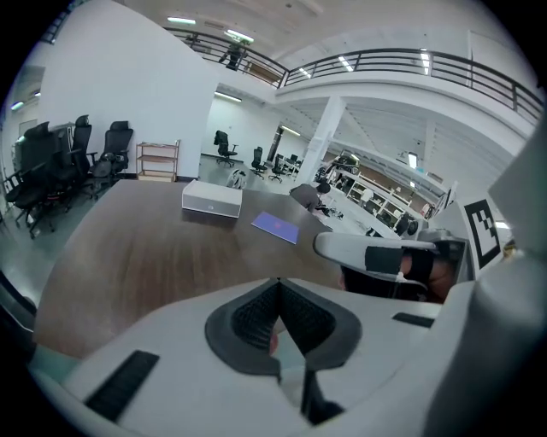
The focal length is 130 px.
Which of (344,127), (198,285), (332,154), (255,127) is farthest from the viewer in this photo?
(332,154)

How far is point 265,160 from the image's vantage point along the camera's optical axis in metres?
5.428

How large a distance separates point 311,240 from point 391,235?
5.567 feet

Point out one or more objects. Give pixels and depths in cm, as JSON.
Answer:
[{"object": "white box", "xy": [213, 200], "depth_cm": 49.6}]

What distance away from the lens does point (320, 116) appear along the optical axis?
3488 millimetres

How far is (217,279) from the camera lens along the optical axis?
30.0 cm

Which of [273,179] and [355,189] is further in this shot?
[355,189]

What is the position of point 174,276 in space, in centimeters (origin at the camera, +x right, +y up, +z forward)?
(-25.2, -15.0, 25.9)

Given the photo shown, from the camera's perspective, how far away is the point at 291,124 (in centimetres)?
503.3

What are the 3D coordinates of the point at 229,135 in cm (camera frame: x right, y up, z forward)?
(-172.0, 308.7, 424.2)

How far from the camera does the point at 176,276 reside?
259 mm

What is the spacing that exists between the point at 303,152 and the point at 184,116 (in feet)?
17.638

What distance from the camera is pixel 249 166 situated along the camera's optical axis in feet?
17.226

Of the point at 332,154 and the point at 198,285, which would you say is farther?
the point at 332,154

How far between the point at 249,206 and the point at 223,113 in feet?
16.512

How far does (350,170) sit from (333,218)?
0.963 metres

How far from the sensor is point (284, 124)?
4.964 metres

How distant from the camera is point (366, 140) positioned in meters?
3.311
